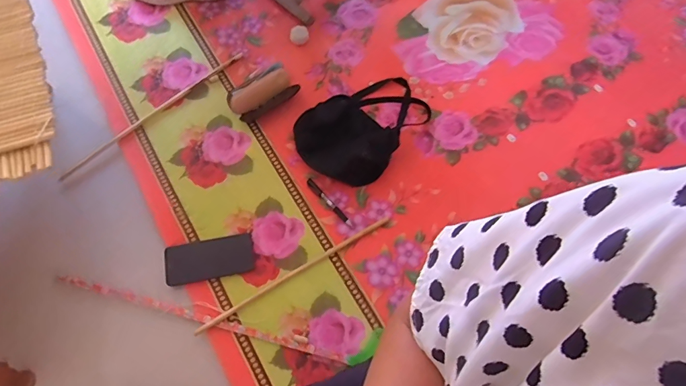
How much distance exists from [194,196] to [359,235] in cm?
35.3

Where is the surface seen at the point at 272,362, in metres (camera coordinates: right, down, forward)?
(-0.129, 0.308, 0.771)

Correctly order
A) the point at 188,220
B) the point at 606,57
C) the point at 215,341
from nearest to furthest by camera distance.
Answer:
the point at 215,341 → the point at 188,220 → the point at 606,57

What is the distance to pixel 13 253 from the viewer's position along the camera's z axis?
2.755 feet

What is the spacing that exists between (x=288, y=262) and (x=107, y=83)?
24.28 inches

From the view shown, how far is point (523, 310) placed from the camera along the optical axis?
0.217 metres

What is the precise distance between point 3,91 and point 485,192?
897 mm

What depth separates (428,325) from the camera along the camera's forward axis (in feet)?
1.053

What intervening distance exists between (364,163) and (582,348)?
0.738 metres

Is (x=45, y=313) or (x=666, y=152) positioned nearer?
(x=45, y=313)

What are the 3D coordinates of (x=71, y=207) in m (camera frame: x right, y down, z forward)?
(-0.567, 0.030, 0.890)

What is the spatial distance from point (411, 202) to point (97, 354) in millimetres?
731

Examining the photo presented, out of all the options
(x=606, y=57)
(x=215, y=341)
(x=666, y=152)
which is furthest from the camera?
(x=606, y=57)

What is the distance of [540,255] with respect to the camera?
0.228m

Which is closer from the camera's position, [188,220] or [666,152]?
[188,220]

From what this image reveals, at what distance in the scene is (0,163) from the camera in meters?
0.626

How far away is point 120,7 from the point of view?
1.095 meters

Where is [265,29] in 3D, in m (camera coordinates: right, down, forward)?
(-0.197, -0.418, 1.087)

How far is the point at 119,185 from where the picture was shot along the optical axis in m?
0.906

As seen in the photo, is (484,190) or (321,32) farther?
(321,32)

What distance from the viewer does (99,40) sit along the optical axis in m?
1.054

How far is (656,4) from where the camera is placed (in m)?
1.203

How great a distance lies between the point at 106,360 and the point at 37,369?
0.118 m
